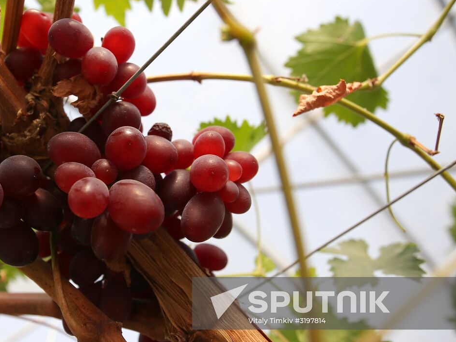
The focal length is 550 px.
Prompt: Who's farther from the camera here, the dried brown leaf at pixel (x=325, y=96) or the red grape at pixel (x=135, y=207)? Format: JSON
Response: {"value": "dried brown leaf"}

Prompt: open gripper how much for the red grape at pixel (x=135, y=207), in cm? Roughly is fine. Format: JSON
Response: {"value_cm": 2}

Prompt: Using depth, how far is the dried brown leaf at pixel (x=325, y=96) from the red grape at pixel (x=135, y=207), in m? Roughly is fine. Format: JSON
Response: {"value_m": 0.11}

